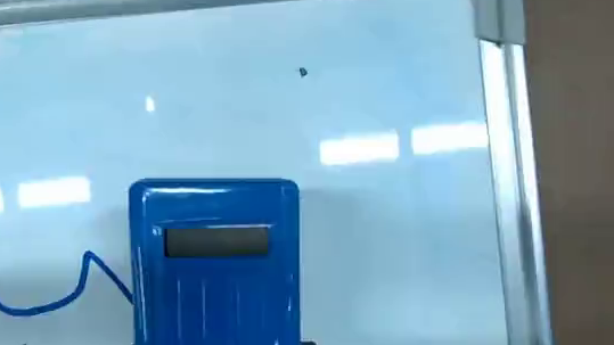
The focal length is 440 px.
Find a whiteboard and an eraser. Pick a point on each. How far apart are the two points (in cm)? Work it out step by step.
Whiteboard: at (386, 270), depth ≈ 19.0 cm
Eraser: at (214, 304), depth ≈ 12.4 cm
Offset across the image ≈ 6.9 cm
Depth offset = 19.0 − 12.4 = 6.6 cm
Total distance = √(offset across the image² + depth offset²) = √(6.9² + 6.6²) = 9.5 cm
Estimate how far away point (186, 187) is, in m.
0.12
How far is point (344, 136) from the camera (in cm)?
19.2
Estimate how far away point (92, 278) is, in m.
0.20
